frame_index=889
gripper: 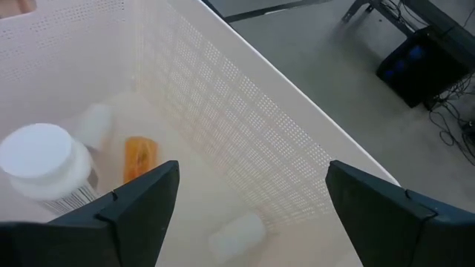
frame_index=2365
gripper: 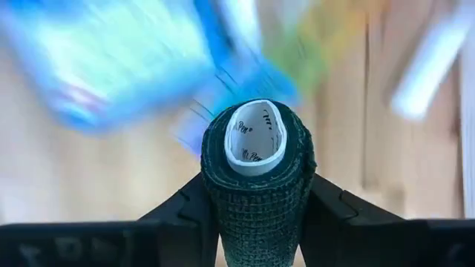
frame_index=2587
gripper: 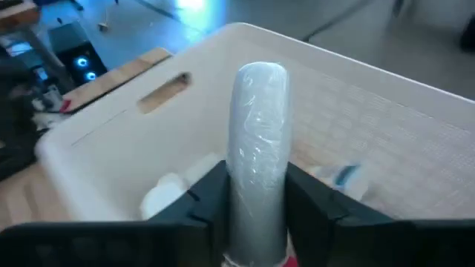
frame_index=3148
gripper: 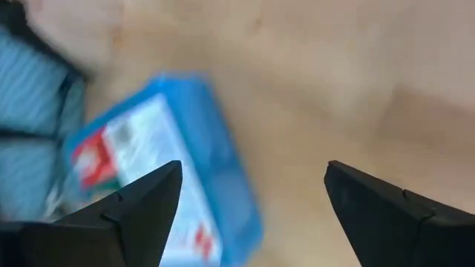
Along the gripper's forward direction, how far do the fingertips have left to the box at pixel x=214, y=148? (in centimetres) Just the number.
4.9
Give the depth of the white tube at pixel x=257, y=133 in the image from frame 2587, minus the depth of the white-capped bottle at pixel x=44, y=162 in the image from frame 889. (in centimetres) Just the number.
-10.2
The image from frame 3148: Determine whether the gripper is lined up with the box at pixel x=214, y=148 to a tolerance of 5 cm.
Yep.
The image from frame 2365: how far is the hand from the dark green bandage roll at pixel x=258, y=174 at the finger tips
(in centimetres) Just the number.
4.3
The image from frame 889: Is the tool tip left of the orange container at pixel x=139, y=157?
Nope.
